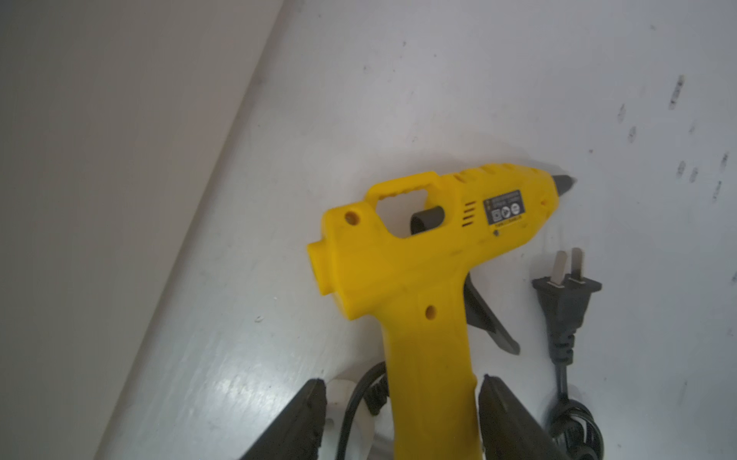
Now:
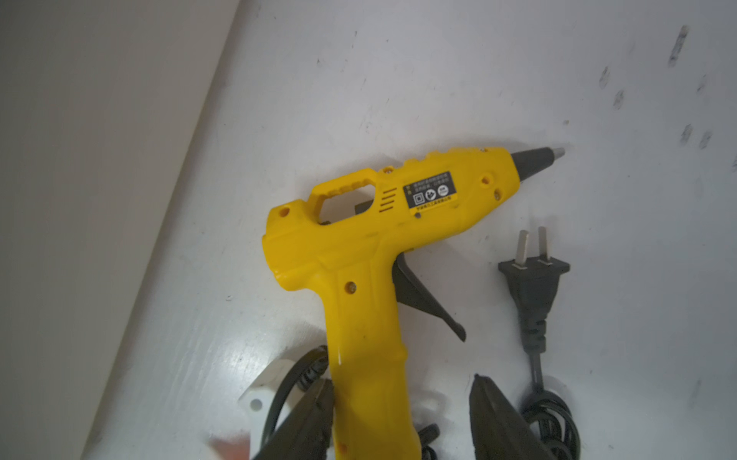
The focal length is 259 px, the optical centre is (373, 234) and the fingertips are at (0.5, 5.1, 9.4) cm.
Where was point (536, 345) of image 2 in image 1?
[565, 358]
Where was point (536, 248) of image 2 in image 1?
[569, 267]
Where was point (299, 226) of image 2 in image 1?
[376, 238]
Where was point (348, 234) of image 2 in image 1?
[432, 250]
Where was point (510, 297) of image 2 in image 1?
[541, 312]
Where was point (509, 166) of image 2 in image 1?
[556, 191]
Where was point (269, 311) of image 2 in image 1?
[305, 332]
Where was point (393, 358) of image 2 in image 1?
[467, 385]
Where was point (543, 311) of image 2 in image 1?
[574, 326]
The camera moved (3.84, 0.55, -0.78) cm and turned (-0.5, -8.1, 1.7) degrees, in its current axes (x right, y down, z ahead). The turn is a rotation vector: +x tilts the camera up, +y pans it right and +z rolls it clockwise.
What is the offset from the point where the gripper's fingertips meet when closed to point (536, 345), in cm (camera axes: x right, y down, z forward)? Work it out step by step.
Same point in image 1: (565, 358)
Lens distortion: small
Without the rotation = (565, 358) rotated by (0.5, 8.1, -1.7) degrees = (632, 364)
Parallax in x = 632 - 536 = 96 px
Pixels from centre = 632 - 373 = 259 px
Depth = (focal length * move right - pixels from centre * move ahead) / parallax = (259 * 3.84 - 259 * (-0.78)) / 96 = (994.56 - (-202.02)) / 96 = 1196.58 / 96 = 12.5 cm
Right of the camera: about 7.8 cm
Down from the camera: about 5.0 cm
From the fingertips = (right, down, depth) - fingertips = (7.8, 5.0, 12.5) - (0.5, 5.1, 9.4) = (7.3, -0.1, 3.1) cm
Would closing now pinch that exact spot? no
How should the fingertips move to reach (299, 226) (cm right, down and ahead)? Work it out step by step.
Same point in image 1: (376, 238)
Lens distortion: small
Without the rotation = (376, 238) rotated by (0.5, 8.1, -1.7) degrees = (413, 235)
Parallax in x = 413 - 299 = 114 px
Pixels from centre = 413 - 373 = 40 px
Depth = (focal length * move right - pixels from centre * move ahead) / parallax = (259 * 3.84 - 40 * (-0.78)) / 114 = (994.56 - (-31.2)) / 114 = 1025.76 / 114 = 9.0 cm
Right of the camera = (x - centre x) * depth / focal length = (299 - 373) * 9.0 / 259 = -2.6 cm
Down from the camera = (y - centre y) * depth / focal length = (226 - 234) * 9.0 / 259 = -0.3 cm
From the fingertips = (right, down, depth) - fingertips = (-2.6, -0.3, 9.0) - (0.5, 5.1, 9.4) = (-3.1, -5.4, -0.4) cm
Would closing now pinch that exact spot? no
